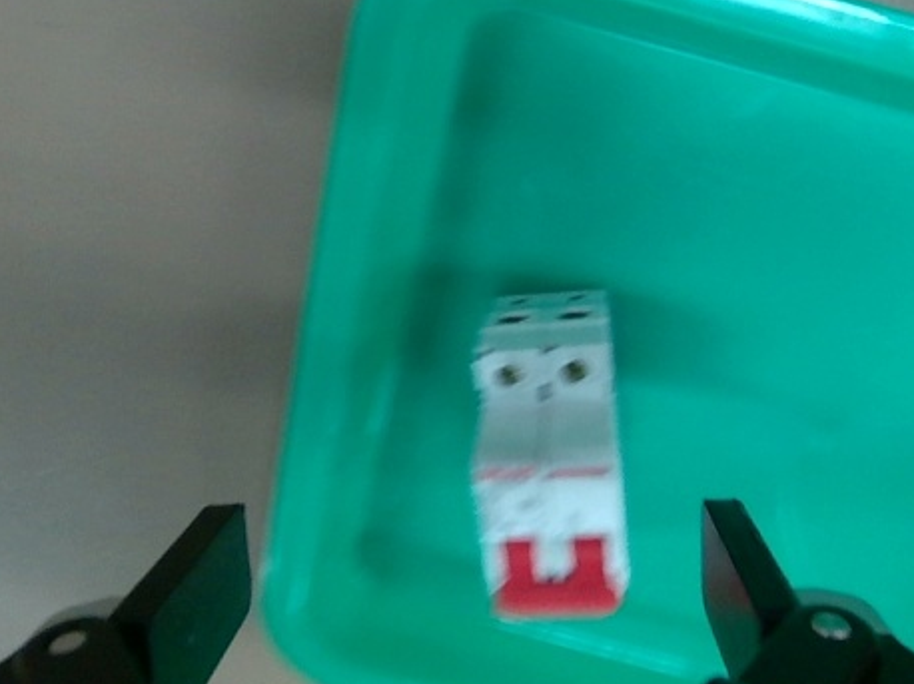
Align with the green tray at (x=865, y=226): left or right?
Right for the green tray at (x=865, y=226).
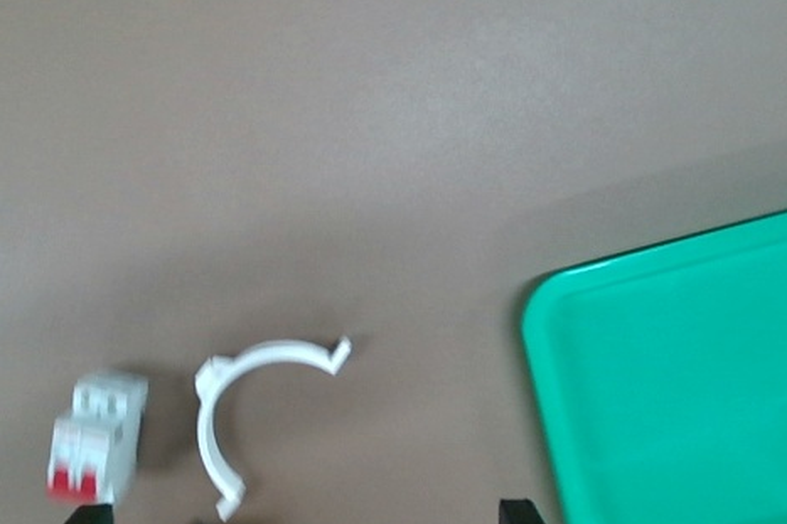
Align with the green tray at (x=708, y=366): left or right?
Right for the green tray at (x=708, y=366).
